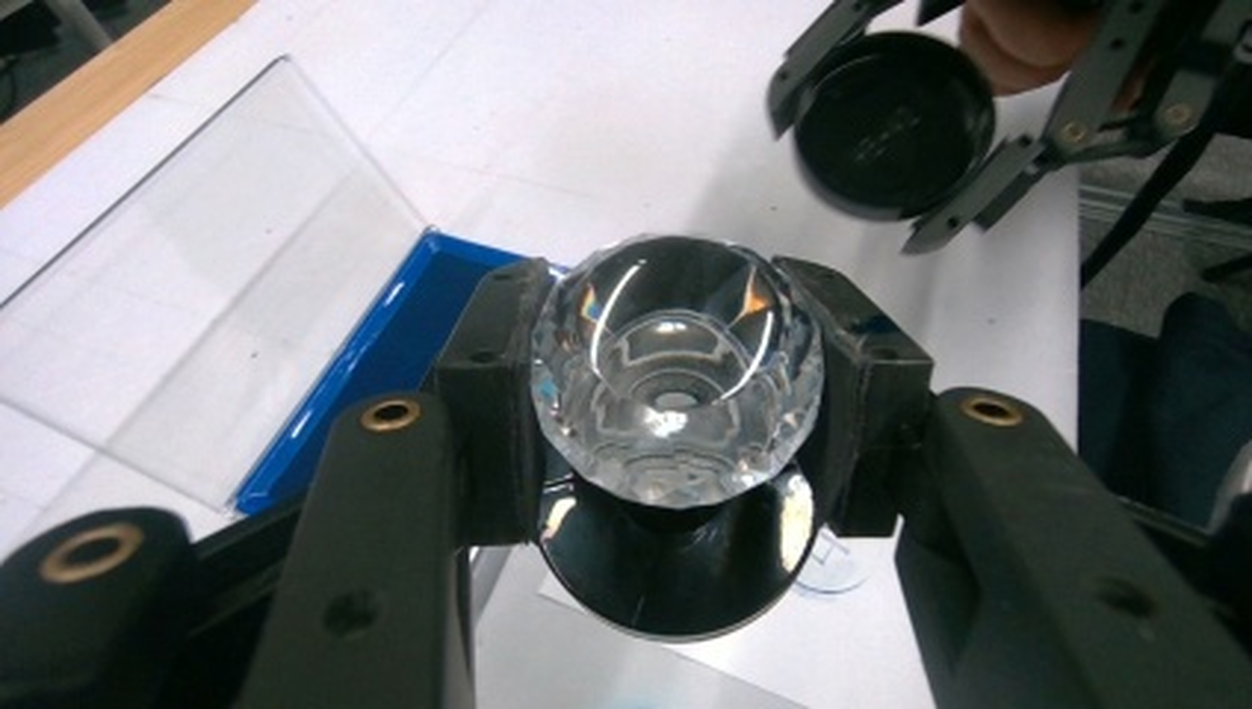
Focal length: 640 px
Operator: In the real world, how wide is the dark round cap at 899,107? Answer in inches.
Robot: 1.9 in
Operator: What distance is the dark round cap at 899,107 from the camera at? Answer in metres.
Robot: 0.180 m
